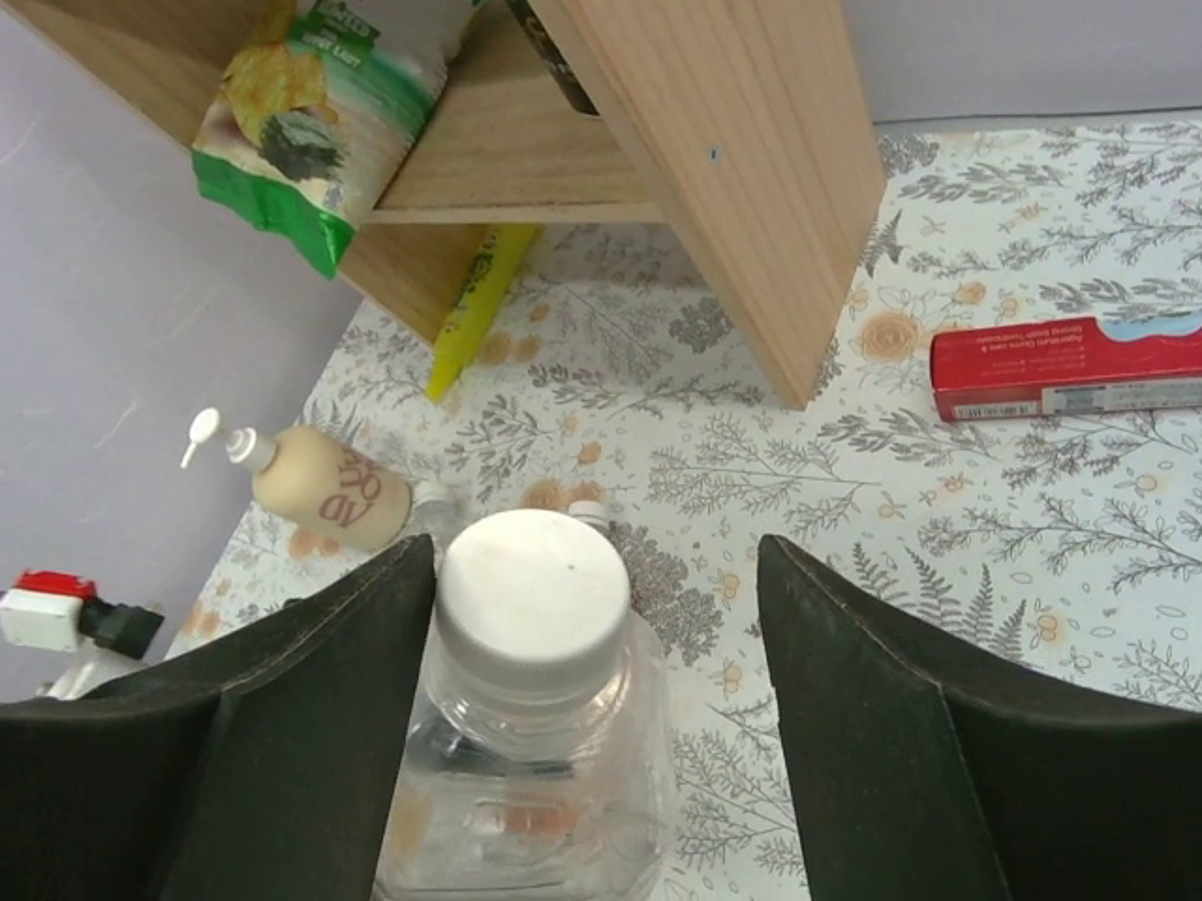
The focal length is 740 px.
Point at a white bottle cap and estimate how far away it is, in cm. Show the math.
Pixel: (532, 610)
Edges: (526, 706), (540, 511)
Apparent size = √((540 − 526)² + (706 − 511)²) = 196 px
True size ≈ 4.1 cm
Depth = focal length × true size ÷ apparent size = 740 × 4.1 ÷ 196 = 15.5 cm
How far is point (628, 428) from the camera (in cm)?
58.4
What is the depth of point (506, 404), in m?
0.66
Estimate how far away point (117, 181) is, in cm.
67.3
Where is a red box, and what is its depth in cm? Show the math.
Pixel: (1075, 366)
Edges: (1064, 320), (1069, 414)
Apparent size = √((1069 − 1064)² + (414 − 320)²) = 94 px
True size ≈ 5.4 cm
Depth = focal length × true size ÷ apparent size = 740 × 5.4 ÷ 94 = 42.5 cm
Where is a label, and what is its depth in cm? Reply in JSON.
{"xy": [973, 412], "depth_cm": 44.1}
